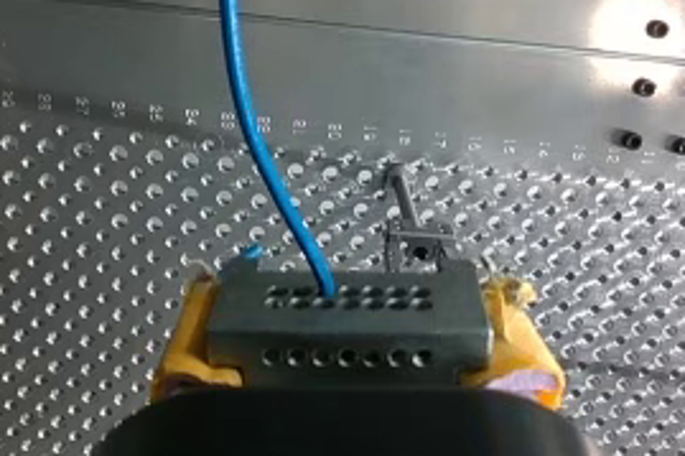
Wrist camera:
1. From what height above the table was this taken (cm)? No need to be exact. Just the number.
42
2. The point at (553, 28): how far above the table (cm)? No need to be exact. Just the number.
0
